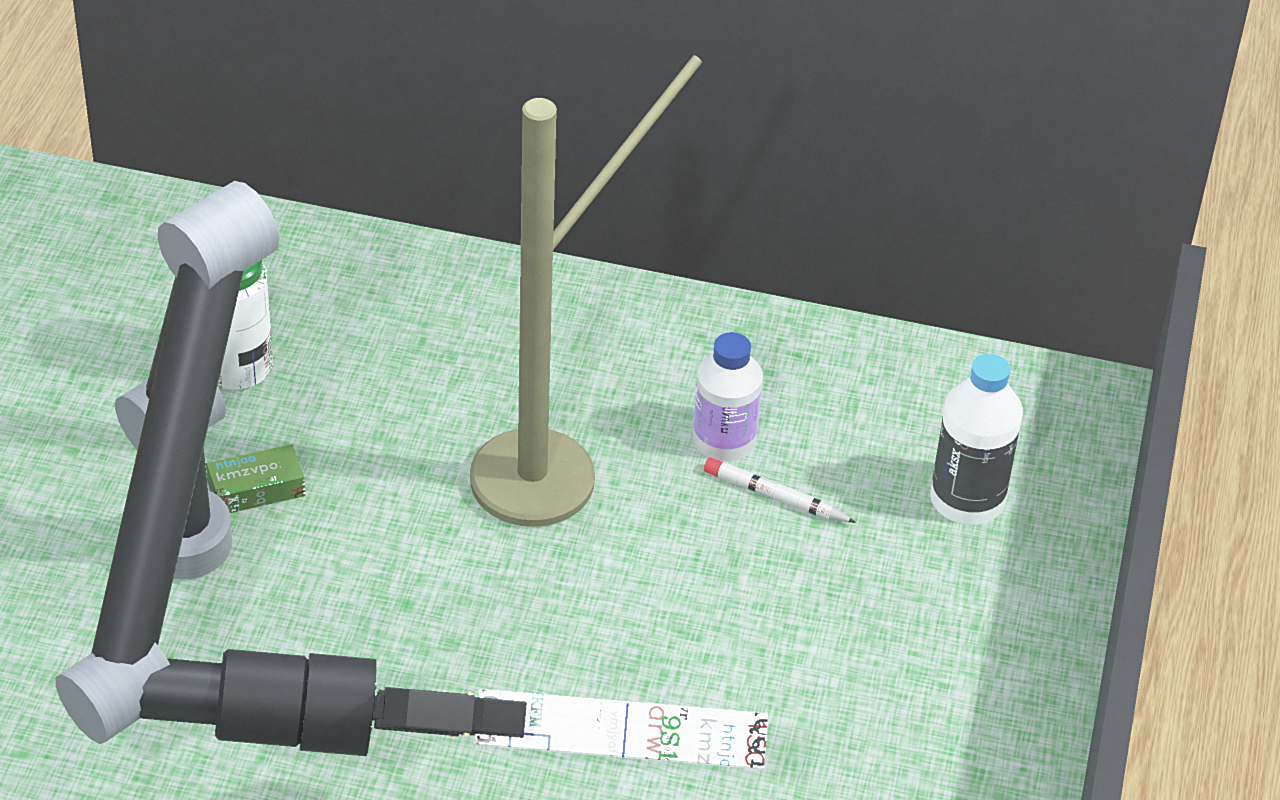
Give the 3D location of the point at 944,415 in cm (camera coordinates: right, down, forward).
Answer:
(24.2, 1.2, 232.1)

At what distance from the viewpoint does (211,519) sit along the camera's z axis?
7.541ft

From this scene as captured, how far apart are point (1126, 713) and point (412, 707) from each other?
510mm

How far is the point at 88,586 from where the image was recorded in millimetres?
2292

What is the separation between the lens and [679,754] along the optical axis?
2029mm

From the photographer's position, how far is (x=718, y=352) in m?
2.343

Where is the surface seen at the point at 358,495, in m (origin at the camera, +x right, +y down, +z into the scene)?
(-0.228, 0.077, 2.369)

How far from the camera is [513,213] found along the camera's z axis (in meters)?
2.924

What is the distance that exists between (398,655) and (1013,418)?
1.694 feet

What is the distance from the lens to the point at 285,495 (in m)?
2.356

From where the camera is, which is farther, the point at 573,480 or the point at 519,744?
the point at 573,480

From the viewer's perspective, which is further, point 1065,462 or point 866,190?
point 866,190

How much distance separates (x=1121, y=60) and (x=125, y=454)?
0.945 metres

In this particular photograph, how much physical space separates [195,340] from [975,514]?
0.701m

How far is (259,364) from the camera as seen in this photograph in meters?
2.429

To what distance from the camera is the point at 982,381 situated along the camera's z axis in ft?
7.472

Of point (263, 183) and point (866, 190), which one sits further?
point (263, 183)
